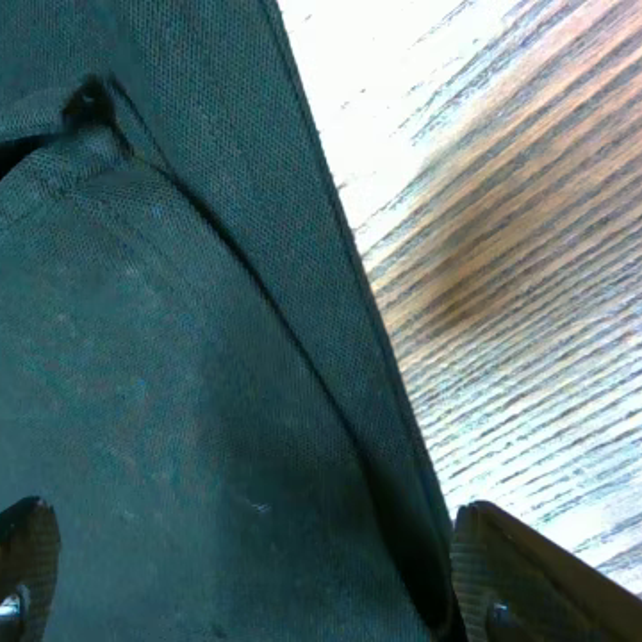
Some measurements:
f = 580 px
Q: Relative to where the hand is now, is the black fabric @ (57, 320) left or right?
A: left
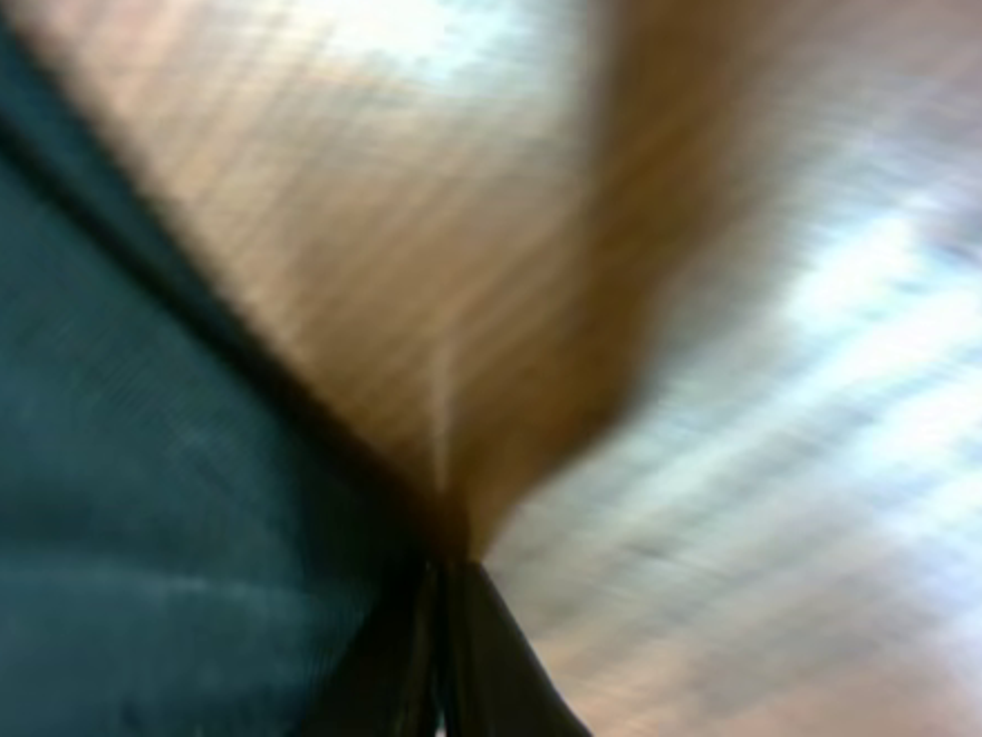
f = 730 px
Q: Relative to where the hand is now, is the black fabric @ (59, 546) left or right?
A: left
